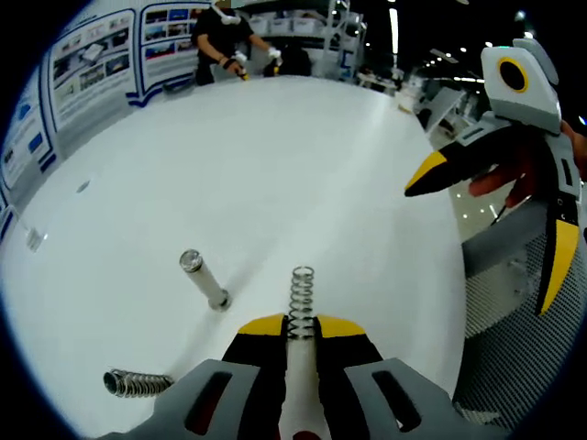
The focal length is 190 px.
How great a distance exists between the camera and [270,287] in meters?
0.13

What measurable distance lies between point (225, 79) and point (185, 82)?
1.20m

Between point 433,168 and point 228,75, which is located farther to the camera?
point 228,75

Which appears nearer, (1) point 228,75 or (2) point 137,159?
(2) point 137,159

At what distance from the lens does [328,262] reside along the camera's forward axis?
15.1 cm

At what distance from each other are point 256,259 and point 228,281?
0.03 metres

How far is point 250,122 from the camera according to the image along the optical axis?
1.133 ft

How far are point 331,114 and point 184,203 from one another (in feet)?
1.36

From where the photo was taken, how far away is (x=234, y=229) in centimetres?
16.5

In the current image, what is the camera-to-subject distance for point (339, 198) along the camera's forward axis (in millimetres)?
205

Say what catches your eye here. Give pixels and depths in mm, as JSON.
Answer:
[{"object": "loose spring", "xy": [301, 291], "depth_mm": 129}, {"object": "white table", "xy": [303, 156], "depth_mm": 260}, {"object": "bare metal pin", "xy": [204, 280], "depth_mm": 87}]

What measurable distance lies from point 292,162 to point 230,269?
0.16 m

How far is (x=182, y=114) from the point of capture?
41.6cm

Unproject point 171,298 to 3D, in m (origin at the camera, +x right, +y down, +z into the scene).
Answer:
(-0.094, 0.055, 0.116)

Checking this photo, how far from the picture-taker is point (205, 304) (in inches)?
4.67

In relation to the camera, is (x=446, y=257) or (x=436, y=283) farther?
(x=446, y=257)

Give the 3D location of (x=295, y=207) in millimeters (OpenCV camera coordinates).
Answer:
(-1, -17, 189)

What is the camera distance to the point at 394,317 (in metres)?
0.12
